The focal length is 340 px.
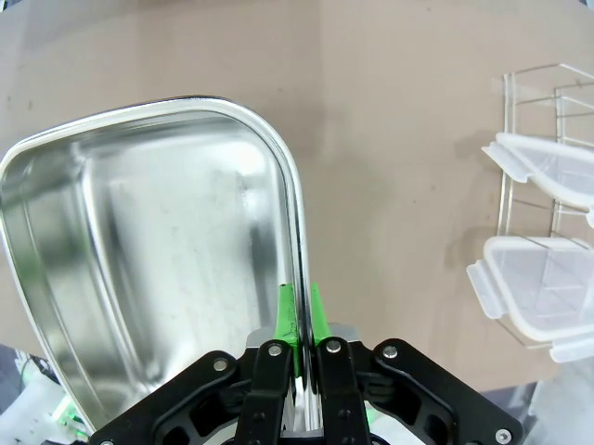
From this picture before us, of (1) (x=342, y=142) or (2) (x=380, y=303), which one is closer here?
(1) (x=342, y=142)

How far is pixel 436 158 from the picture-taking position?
345 millimetres

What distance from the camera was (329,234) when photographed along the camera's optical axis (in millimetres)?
368

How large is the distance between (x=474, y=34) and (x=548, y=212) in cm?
24.2

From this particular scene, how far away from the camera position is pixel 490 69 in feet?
1.04

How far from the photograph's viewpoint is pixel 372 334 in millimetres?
395

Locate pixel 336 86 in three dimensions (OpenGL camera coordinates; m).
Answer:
(0.041, 0.150, -0.331)

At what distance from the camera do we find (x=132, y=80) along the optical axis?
333mm

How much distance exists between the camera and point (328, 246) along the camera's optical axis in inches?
14.63

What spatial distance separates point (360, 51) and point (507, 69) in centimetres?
18.3

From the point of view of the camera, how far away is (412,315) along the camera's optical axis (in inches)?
15.32

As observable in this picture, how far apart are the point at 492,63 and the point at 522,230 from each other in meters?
0.21

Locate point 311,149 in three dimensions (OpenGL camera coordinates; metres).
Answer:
(0.015, 0.084, -0.348)

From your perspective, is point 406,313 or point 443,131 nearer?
point 443,131

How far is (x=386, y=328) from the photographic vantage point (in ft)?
1.29

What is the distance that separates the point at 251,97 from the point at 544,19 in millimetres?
401

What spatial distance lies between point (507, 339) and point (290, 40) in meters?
0.47

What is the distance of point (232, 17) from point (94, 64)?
0.596 feet

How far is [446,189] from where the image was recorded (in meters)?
0.35

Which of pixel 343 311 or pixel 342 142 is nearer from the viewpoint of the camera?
pixel 342 142

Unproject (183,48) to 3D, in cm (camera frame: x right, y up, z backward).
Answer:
(-12.6, 20.2, -32.4)
